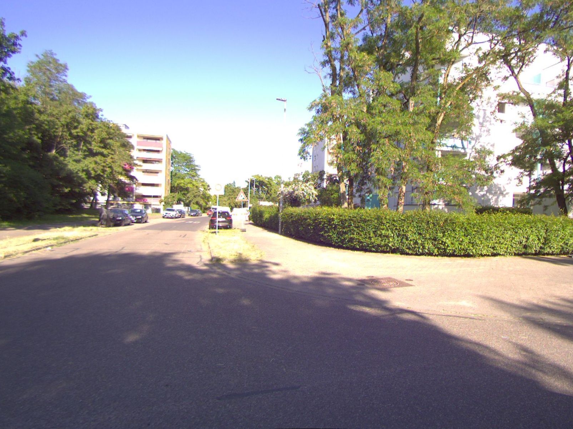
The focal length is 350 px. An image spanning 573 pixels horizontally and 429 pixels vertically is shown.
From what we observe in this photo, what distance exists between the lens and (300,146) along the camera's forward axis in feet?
60.1

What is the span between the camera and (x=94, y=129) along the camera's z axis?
3935 cm

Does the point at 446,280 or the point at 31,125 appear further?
the point at 31,125

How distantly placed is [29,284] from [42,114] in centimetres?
3884

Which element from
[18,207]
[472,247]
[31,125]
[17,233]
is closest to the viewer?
[472,247]

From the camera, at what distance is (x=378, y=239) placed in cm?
1273

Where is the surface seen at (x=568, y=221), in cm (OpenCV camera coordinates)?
(1113, 25, 1315)

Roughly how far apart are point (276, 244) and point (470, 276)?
8.40m

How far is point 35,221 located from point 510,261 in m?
28.1

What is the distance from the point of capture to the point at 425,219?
12043 mm

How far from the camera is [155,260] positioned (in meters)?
10.8

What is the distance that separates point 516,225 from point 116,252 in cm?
1407

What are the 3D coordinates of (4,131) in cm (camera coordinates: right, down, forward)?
(-2141, -612, 2861)

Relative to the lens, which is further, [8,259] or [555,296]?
[8,259]

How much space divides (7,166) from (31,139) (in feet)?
37.6

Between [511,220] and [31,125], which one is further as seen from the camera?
[31,125]

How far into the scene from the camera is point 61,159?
1519 inches

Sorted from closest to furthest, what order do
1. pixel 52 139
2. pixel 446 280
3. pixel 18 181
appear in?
pixel 446 280 → pixel 18 181 → pixel 52 139

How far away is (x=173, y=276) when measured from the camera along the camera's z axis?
27.6ft

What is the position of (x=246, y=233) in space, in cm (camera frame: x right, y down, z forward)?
(-244, 112, 2212)

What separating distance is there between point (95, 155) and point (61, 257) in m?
31.1

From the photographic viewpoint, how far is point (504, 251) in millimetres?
12544

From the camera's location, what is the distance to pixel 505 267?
9.80 m
